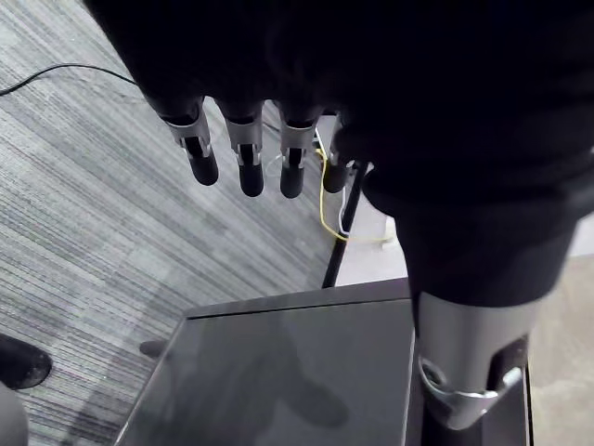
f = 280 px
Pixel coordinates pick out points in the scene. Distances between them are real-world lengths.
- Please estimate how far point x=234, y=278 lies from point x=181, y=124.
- 0.664 m
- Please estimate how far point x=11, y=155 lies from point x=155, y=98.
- 0.650 m
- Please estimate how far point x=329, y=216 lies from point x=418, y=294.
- 0.919 m
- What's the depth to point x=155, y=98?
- 0.080 m
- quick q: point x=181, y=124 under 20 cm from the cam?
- yes
